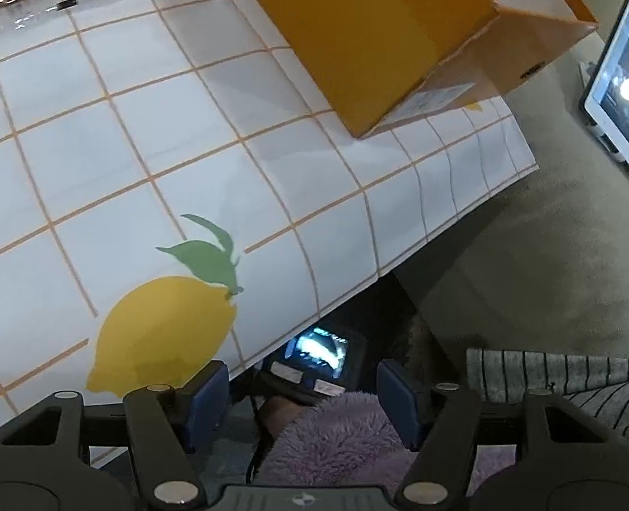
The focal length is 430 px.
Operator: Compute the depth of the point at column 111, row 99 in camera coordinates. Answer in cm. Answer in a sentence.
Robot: In camera coordinates, the point at column 111, row 99 has a depth of 16.9 centimetres.
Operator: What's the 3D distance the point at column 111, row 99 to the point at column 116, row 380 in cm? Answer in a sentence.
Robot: The point at column 111, row 99 and the point at column 116, row 380 sit about 12.3 centimetres from each other.
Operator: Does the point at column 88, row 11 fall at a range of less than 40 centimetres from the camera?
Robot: Yes.
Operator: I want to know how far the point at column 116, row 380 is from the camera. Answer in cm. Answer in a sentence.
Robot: The distance from the camera to the point at column 116, row 380 is 13.9 centimetres.
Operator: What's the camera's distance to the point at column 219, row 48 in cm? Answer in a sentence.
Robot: The estimated depth of the point at column 219, row 48 from the camera is 20.4 centimetres.
